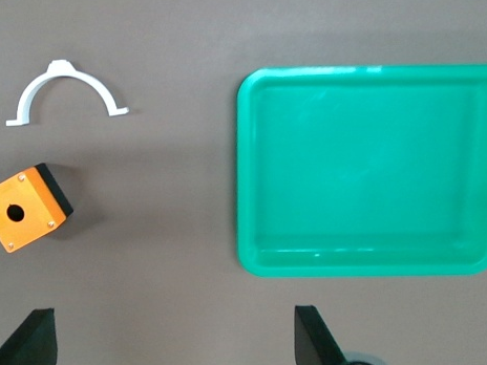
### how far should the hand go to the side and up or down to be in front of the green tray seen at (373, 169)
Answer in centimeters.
23.5 cm right, then 1.4 cm up

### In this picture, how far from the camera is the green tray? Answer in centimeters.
52.2 cm

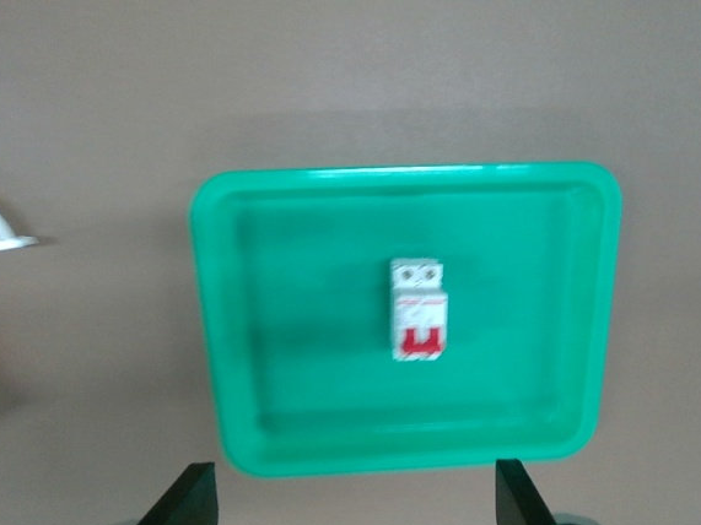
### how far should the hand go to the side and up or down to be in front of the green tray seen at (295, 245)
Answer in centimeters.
6.2 cm left, then 7.4 cm up

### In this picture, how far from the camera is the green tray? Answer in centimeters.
39.1 cm

